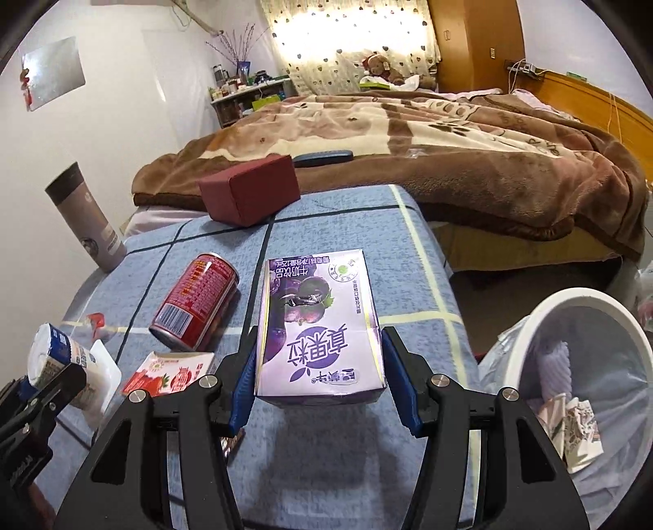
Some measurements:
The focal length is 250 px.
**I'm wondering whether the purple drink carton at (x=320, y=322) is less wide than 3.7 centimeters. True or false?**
false

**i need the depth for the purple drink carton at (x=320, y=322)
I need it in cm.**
About 10.0 centimeters.

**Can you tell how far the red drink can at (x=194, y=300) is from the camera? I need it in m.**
I'd estimate 0.174 meters.

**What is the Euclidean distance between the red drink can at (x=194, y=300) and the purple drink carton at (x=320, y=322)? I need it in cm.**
My estimate is 12.1 centimeters.

